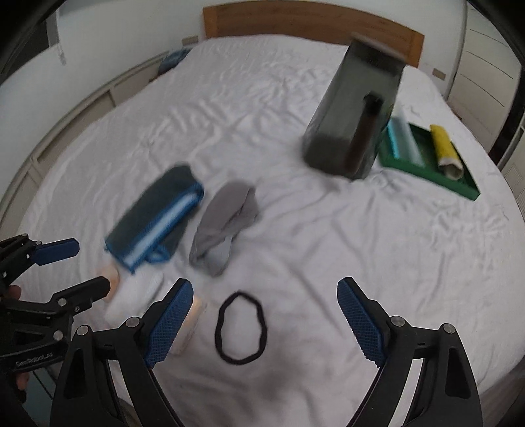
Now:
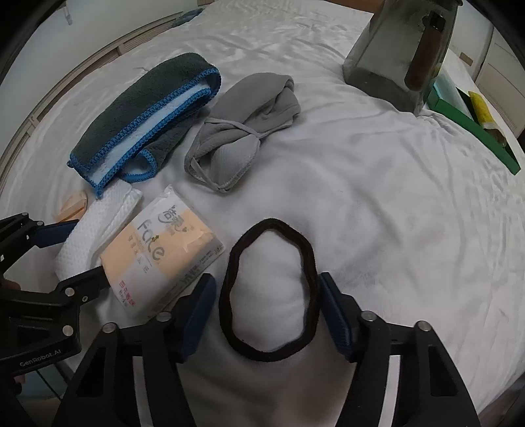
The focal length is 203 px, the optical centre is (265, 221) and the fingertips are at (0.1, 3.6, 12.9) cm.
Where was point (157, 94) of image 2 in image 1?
[161, 203]
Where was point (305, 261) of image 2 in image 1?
[259, 313]
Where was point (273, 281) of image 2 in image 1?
[243, 324]
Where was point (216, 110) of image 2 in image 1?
[203, 221]
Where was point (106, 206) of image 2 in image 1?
[139, 283]
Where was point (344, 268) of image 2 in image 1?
[280, 315]
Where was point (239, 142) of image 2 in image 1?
[219, 246]
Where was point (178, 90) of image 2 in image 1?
[175, 199]
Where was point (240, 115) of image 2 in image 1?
[219, 224]
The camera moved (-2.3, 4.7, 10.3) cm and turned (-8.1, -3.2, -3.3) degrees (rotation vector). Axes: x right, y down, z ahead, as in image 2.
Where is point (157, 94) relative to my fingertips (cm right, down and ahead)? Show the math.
Match in image 1: (161, 203)
Lens distortion: too large to triangulate
Depth ≈ 13.0 cm
Right of the camera ≈ -9.3 cm
Down from the camera ≈ -10.8 cm
Offset = (right, down, depth) - fingertips = (-9.3, -10.8, 13.0) - (0.1, 3.6, 12.9) = (-9.4, -14.4, 0.1) cm
Between the fingers? no
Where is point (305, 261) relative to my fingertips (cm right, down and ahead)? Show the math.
Match in image 1: (259, 313)
Lens distortion: too large to triangulate
Depth ≈ 11.2 cm
Right of the camera = (x - centre x) · depth / focal length = (305 - 265) · 11.2 / 203 = 2.2 cm
Down from the camera = (y - centre y) · depth / focal length = (261 - 221) · 11.2 / 203 = 2.2 cm
Offset = (right, down, depth) - fingertips = (2.2, 2.2, 11.2) - (0.1, 3.6, 12.9) = (2.1, -1.4, -1.7) cm
Between the fingers? maybe
